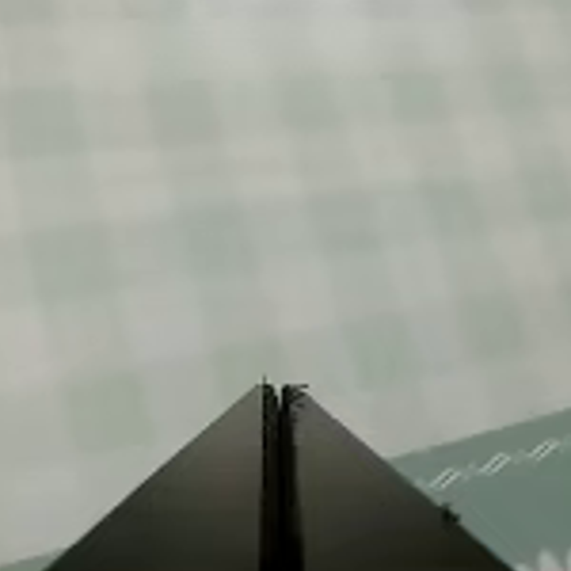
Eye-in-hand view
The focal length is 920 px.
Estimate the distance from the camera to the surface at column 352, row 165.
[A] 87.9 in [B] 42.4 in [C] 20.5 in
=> [C]
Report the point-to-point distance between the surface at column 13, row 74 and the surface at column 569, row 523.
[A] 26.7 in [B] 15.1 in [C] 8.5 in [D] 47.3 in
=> [B]
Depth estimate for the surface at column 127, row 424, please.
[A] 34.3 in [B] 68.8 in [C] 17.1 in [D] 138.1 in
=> [C]
